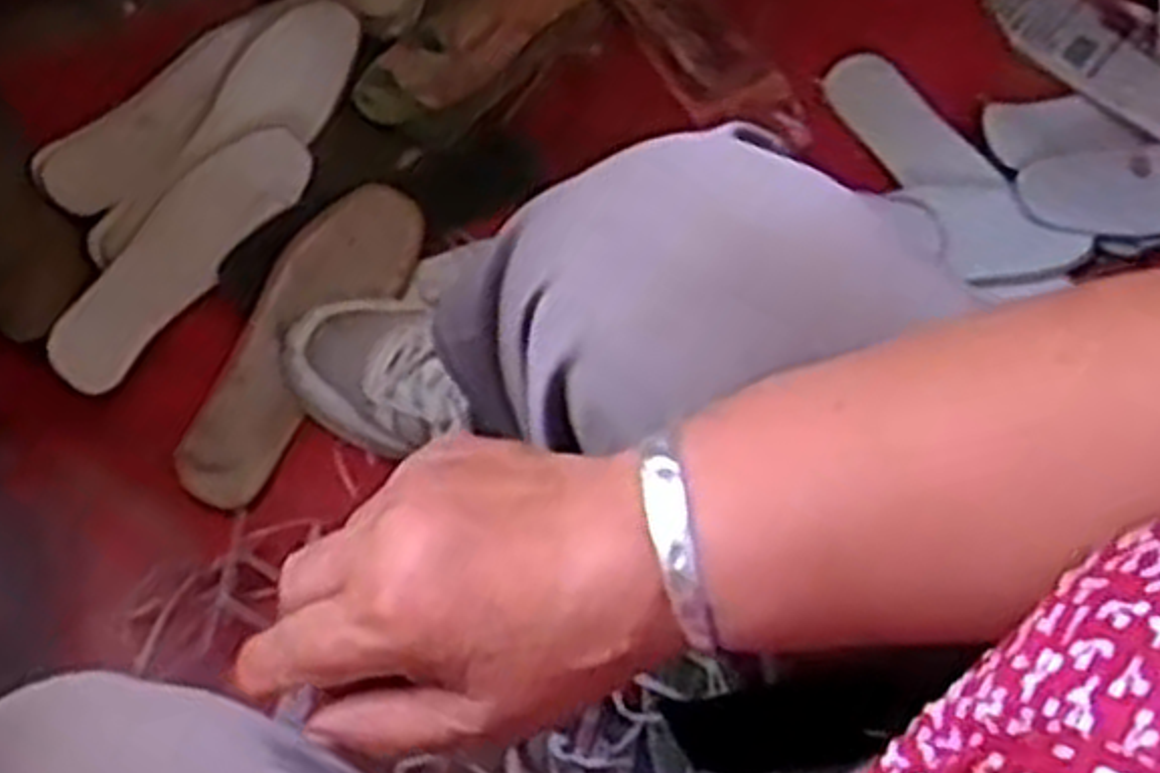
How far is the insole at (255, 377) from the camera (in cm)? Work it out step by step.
Opposite edges: (401, 191), (187, 492)
Physical span ≈ 23.4 cm
Span in the image = √((401 − 187)² + (492 − 191)²) = 369 px
Focal length ≈ 1450 px
Distance = focal length × physical span ÷ span in the image = 1450 × 23.4 ÷ 369 = 92.0 cm
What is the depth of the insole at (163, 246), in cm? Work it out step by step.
Opposite edges: (292, 133), (59, 377)
Physical span ≈ 21.4 cm
Span in the image = √((292 − 59)² + (377 − 133)²) = 337 px
Distance = focal length × physical span ÷ span in the image = 1450 × 21.4 ÷ 337 = 92.1 cm
